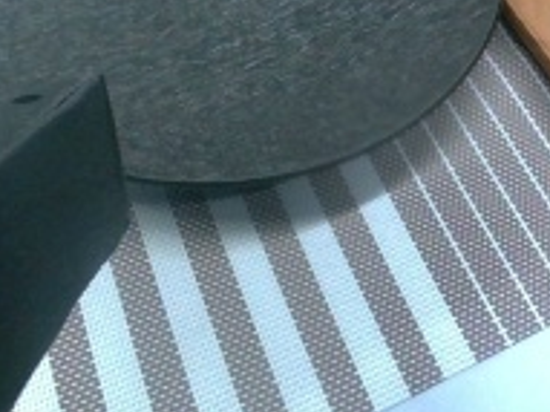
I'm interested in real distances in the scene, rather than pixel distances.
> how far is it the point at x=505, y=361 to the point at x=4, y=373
148 millimeters.
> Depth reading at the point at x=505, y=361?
183 millimeters.
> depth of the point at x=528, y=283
192 millimeters.
